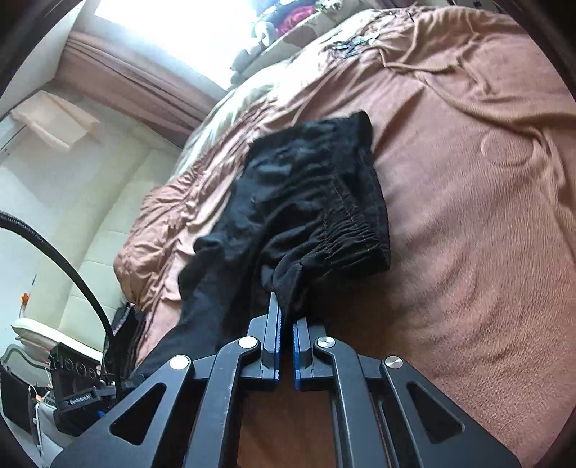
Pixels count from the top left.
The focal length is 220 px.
What's the depth of the spot at (118, 235) in this frame?
Answer: 106.0 cm
What's the depth to the spot at (222, 373)?
Answer: 6.8 cm
What's the depth to the spot at (198, 119)?
Answer: 140.8 cm
Camera distance of the spot at (248, 67)?
Answer: 118.7 cm
How far back from the lens is the spot at (136, 158)?
Answer: 133.5 cm
